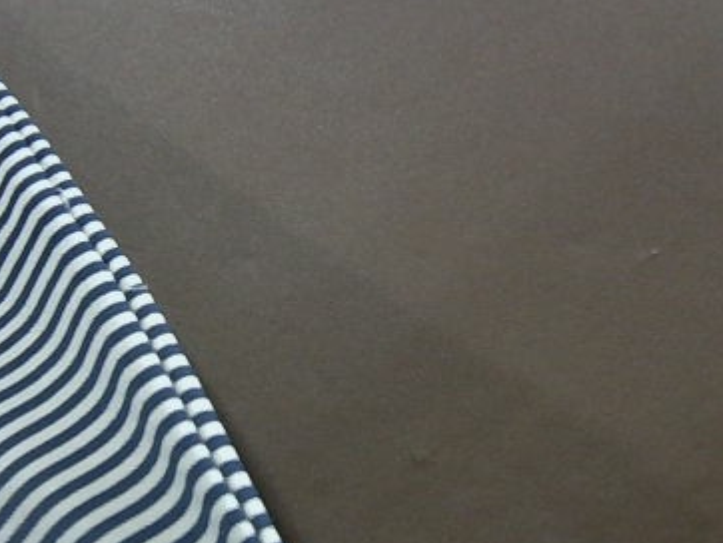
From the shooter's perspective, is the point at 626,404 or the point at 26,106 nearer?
the point at 626,404

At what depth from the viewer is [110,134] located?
0.25 metres

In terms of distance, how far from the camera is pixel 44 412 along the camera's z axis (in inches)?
8.23

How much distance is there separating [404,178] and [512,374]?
0.190 ft

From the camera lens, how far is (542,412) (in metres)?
0.22

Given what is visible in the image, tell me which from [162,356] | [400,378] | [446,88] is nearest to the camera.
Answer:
[162,356]

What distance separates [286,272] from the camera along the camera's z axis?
0.780 feet

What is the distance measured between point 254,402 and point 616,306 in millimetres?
92

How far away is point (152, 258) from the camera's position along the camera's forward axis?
24.2 centimetres

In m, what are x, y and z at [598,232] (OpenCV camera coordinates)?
(0.059, -0.010, 0.234)

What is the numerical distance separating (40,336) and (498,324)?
0.11m

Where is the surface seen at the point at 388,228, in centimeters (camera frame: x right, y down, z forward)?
(0.7, -1.1, 23.9)

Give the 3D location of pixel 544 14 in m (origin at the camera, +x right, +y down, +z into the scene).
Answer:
(0.049, -0.068, 0.251)

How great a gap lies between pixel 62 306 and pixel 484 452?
10.6 centimetres

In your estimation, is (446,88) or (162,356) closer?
(162,356)

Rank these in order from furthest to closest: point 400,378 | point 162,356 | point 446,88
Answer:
point 446,88 > point 400,378 > point 162,356

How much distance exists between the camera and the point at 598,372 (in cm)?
22.4

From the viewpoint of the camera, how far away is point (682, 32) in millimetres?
246

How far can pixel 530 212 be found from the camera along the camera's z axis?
0.776 feet

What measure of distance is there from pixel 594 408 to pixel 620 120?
0.244 ft

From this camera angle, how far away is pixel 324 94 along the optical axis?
9.87 inches

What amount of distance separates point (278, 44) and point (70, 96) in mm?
60

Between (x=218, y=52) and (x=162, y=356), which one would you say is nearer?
(x=162, y=356)
